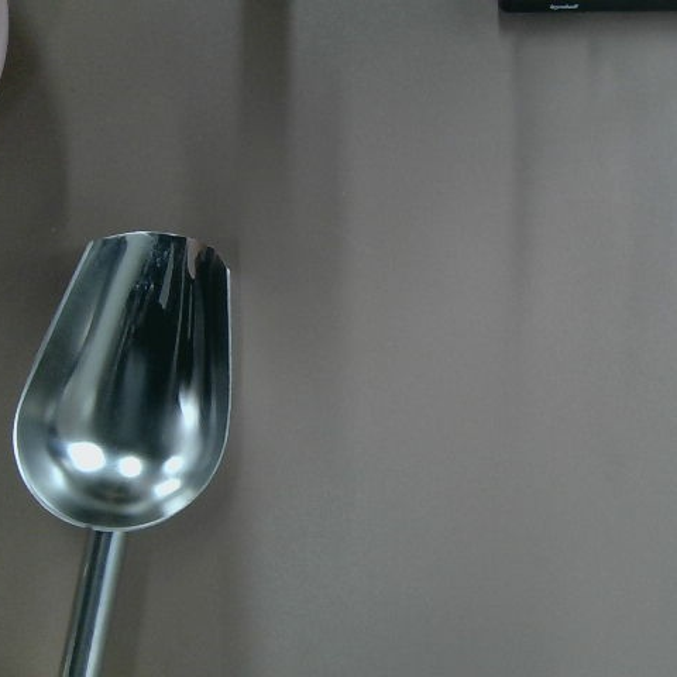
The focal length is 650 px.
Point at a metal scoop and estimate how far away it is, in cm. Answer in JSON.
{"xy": [120, 426], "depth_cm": 31.5}
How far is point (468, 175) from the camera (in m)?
0.364
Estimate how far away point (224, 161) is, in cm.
34.7
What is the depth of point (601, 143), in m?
0.372
